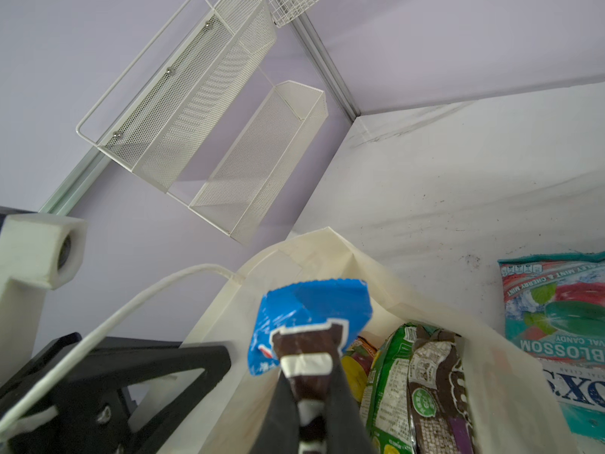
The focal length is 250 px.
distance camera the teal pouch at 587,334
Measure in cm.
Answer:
approximately 23.4 cm
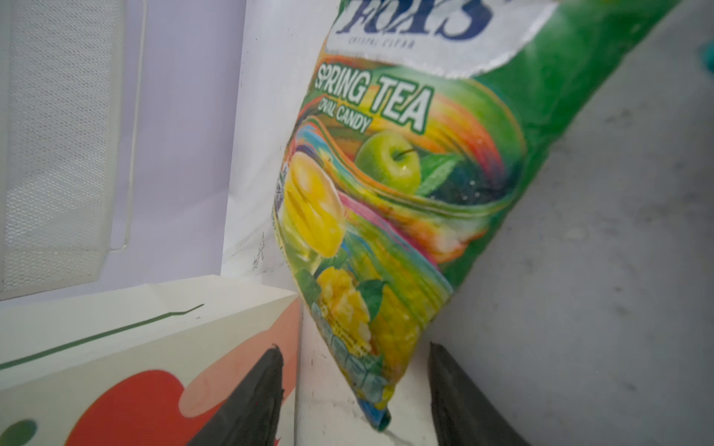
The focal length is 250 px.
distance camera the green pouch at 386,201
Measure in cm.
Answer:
approximately 8.0 cm
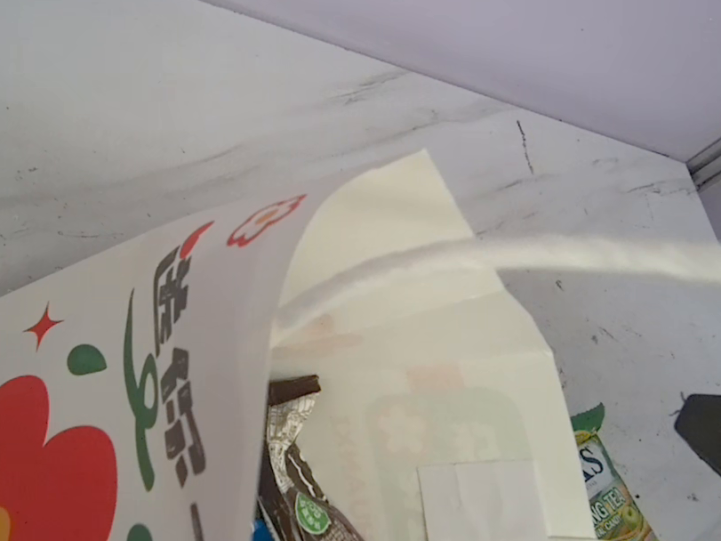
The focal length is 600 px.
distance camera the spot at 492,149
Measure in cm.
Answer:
approximately 69.4 cm
